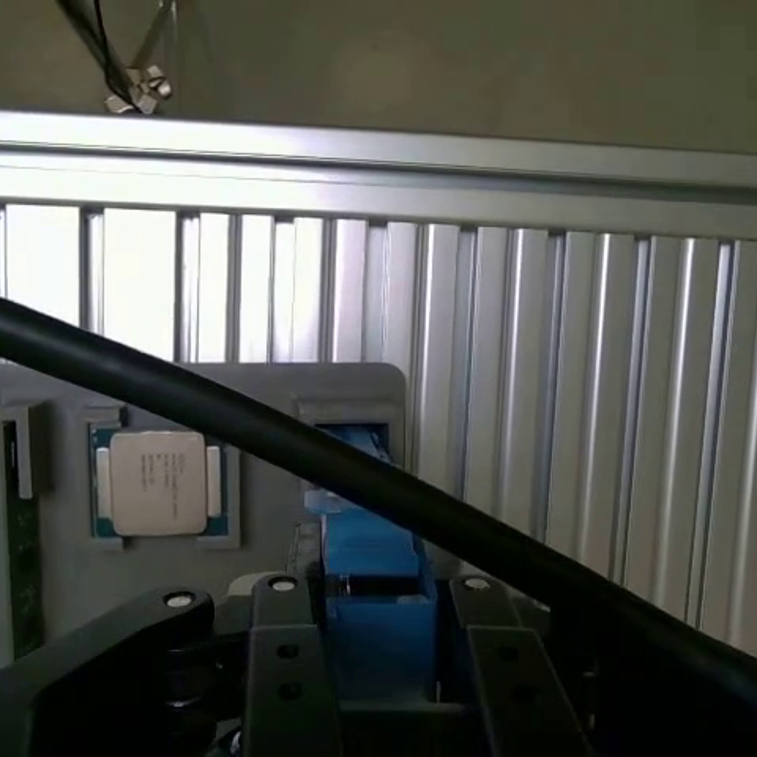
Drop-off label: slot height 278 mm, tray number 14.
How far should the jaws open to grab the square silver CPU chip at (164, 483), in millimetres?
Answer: 38 mm
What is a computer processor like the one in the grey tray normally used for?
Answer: Running a computer's instructions
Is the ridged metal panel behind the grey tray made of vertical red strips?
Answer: No, the vertical strips of the ridged panel are silver.
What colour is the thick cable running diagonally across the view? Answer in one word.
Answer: Black
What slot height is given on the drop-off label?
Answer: The slot height on the label is 278 mm.
